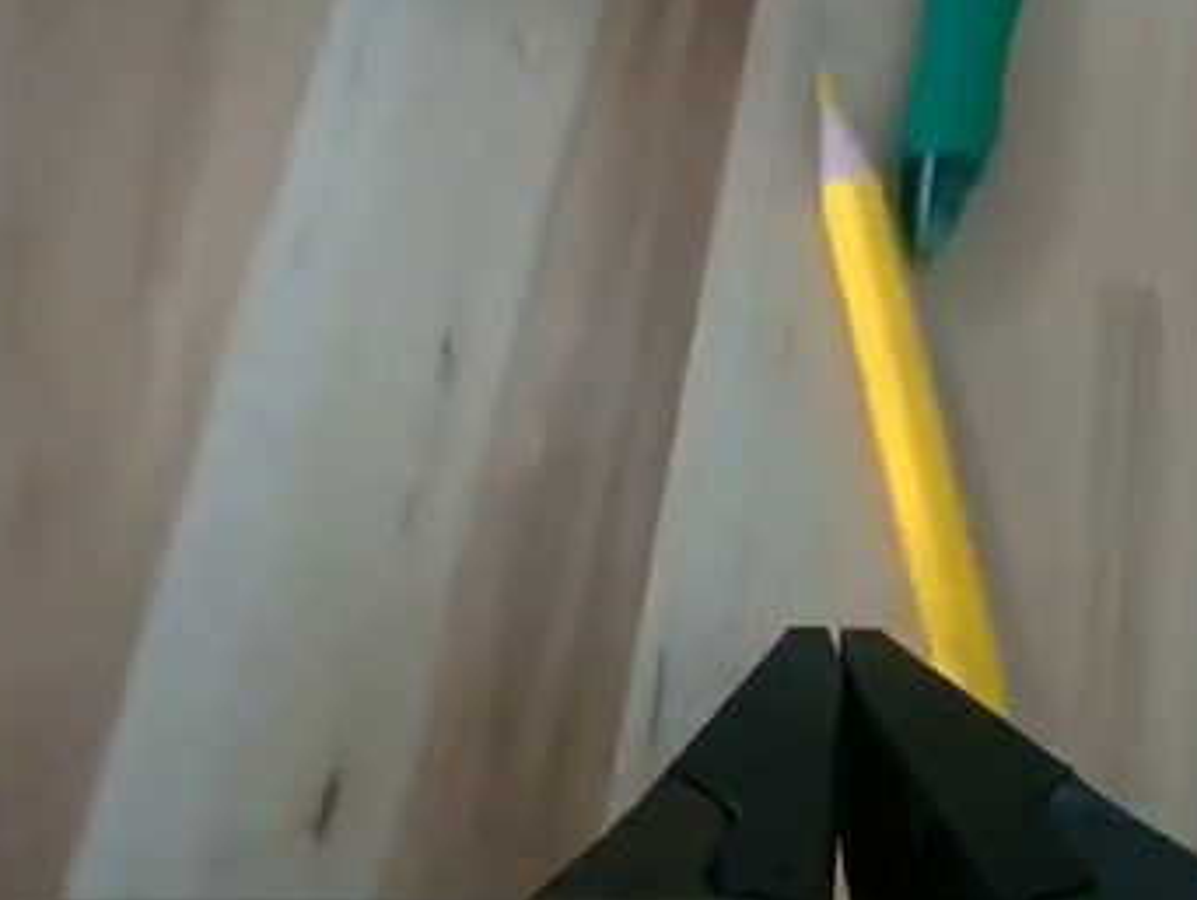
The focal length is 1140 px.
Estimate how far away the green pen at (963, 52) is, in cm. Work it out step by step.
Physical span ≈ 1.1 cm
Edge pixels: (913, 43), (1006, 61)
Apparent span = √((1006 - 913)² + (61 - 43)²) = 95 px
Depth = focal length · physical span / apparent span = 1140 · 1.1 / 95 = 13.2 cm
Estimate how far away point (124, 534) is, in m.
0.101
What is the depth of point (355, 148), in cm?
11.5
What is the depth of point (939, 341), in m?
0.128
